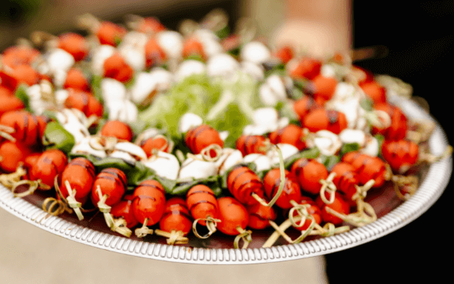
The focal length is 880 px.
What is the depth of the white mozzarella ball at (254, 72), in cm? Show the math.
Edge pixels: (241, 63), (264, 76)
True size ≈ 2.5 cm
Apparent size = √((264 − 241)² + (76 − 63)²) = 26 px
Distance = focal length × true size / apparent size = 880 × 2.5 / 26 = 84.6 cm
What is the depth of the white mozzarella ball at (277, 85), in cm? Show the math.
Edge pixels: (271, 75), (284, 99)
True size ≈ 2.5 cm
Apparent size = √((284 − 271)² + (99 − 75)²) = 27 px
Distance = focal length × true size / apparent size = 880 × 2.5 / 27 = 81.5 cm
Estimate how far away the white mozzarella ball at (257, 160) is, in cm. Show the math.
Edge pixels: (243, 162), (270, 162)
True size ≈ 2.1 cm
Apparent size = 270 − 243 = 27 px
Distance = focal length × true size / apparent size = 880 × 2.1 / 27 = 68.4 cm
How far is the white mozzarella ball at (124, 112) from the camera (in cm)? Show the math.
Edge pixels: (108, 111), (137, 111)
True size ≈ 2.5 cm
Apparent size = 137 − 108 = 29 px
Distance = focal length × true size / apparent size = 880 × 2.5 / 29 = 75.9 cm
